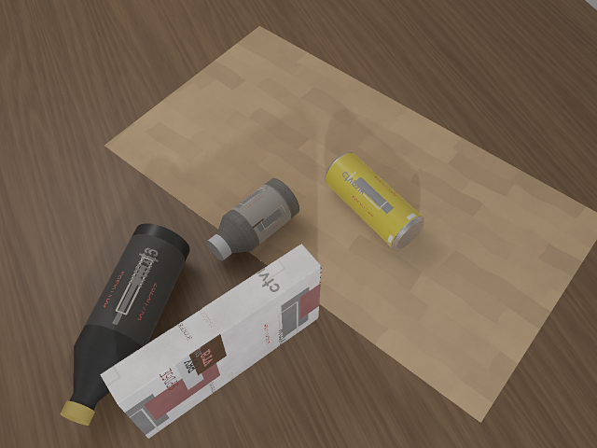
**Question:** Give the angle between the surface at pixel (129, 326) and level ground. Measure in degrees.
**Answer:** 37°.

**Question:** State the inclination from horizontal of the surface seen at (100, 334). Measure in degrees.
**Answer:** 3°.

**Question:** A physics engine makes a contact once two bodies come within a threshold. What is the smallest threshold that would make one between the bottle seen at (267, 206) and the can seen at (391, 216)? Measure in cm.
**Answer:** 5.5cm.

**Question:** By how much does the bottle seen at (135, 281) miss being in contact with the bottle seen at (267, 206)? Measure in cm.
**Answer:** 2.1cm.

